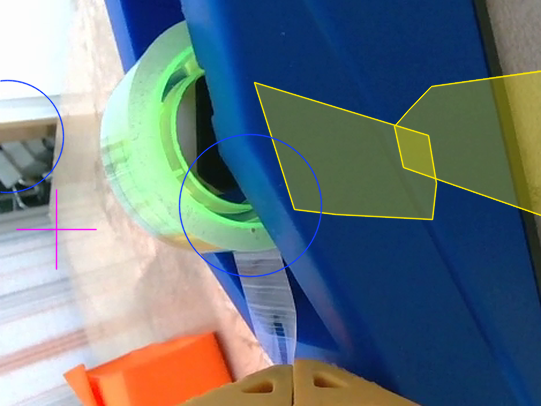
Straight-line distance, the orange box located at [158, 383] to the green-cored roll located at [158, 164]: 21 centimeters.
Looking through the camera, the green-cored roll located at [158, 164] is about 8 centimeters away.
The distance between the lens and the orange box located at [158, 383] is 25 centimeters.
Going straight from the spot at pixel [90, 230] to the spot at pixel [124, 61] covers 50 centimeters.
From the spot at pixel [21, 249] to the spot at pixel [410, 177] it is 95 centimeters.
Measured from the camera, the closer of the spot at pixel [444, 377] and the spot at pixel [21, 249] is the spot at pixel [444, 377].
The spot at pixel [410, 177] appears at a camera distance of 8 centimeters.
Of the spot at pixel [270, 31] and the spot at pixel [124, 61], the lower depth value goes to the spot at pixel [270, 31].
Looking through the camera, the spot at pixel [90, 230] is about 57 centimeters away.
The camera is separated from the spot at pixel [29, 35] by 54 centimeters.
